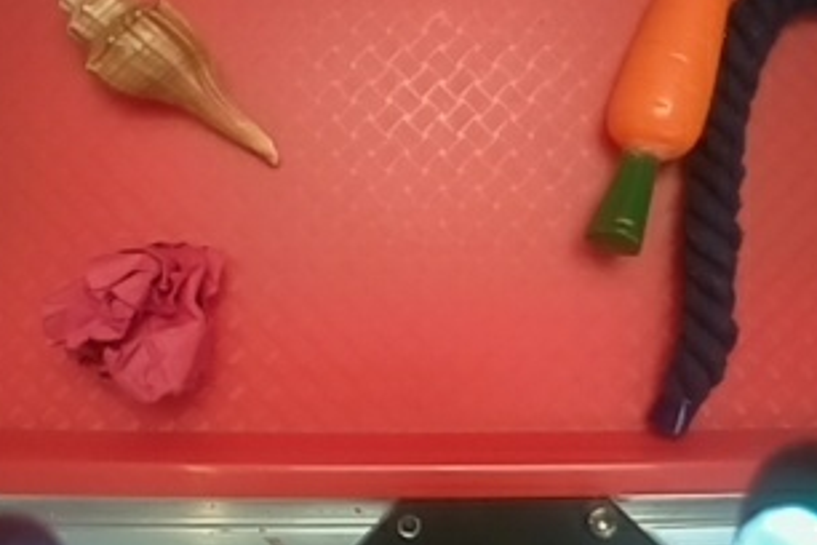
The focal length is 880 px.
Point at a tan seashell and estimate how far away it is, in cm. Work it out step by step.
Location: (161, 65)
Edges: (153, 101), (189, 24)
Apparent span = √((189 - 153)² + (101 - 24)²) = 85 px
Physical span ≈ 2.6 cm
Distance from the camera = focal length · physical span / apparent span = 880 · 2.6 / 85 = 26.9 cm
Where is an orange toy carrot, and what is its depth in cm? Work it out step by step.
Location: (671, 57)
Edges: (625, 58), (713, 87)
Apparent span = √((713 - 625)² + (87 - 58)²) = 93 px
Physical span ≈ 2.9 cm
Distance from the camera = focal length · physical span / apparent span = 880 · 2.9 / 93 = 27.4 cm
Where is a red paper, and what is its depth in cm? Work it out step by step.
Location: (137, 316)
Edges: (59, 300), (210, 334)
Apparent span = √((210 - 59)² + (334 - 300)²) = 155 px
Physical span ≈ 4.3 cm
Distance from the camera = focal length · physical span / apparent span = 880 · 4.3 / 155 = 24.4 cm
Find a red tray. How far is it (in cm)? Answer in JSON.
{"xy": [420, 415], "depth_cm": 28.3}
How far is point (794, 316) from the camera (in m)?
0.288
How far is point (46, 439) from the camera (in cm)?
27.5
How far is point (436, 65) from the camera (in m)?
0.288
